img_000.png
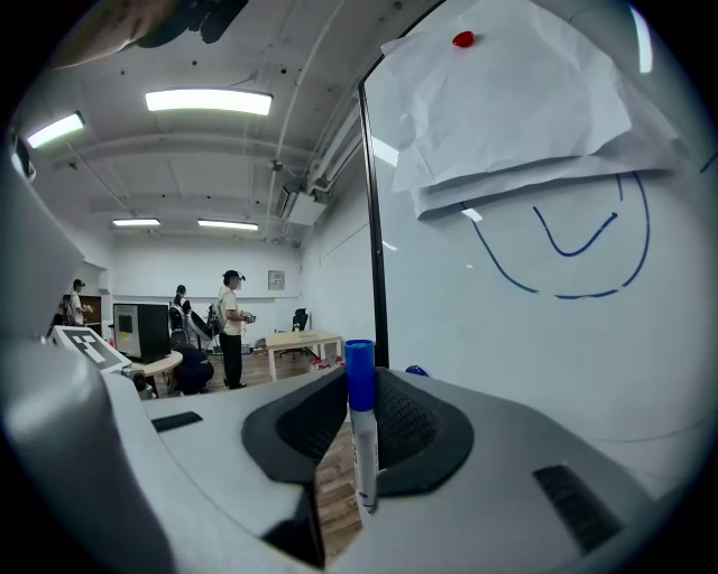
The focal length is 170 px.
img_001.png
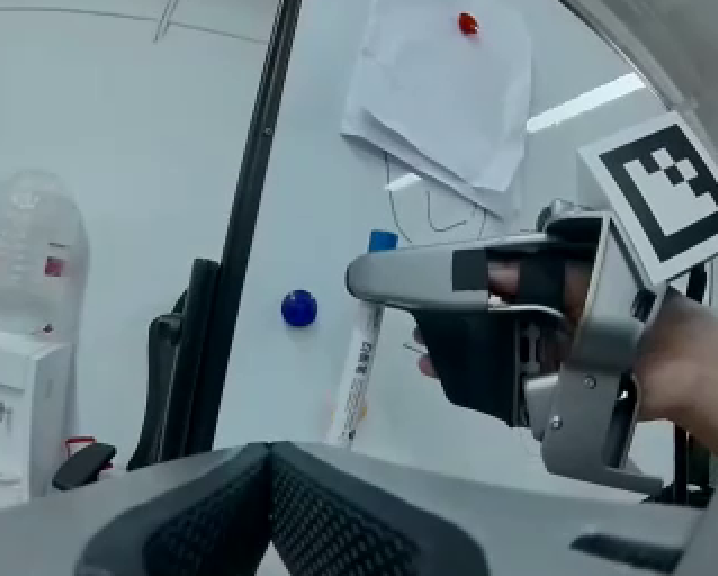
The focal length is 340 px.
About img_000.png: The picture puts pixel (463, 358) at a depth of 11.3 cm.
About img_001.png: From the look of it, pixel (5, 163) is 73.7 cm from the camera.
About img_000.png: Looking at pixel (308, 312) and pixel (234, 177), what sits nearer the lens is pixel (234, 177).
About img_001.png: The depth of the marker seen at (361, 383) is 20.3 cm.
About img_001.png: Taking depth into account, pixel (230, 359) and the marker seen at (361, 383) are 10.7 cm apart.
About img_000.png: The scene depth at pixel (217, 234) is 357.5 cm.
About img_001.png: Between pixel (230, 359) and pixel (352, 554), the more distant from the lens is pixel (230, 359).
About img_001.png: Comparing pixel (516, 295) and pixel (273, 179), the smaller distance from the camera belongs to pixel (516, 295).
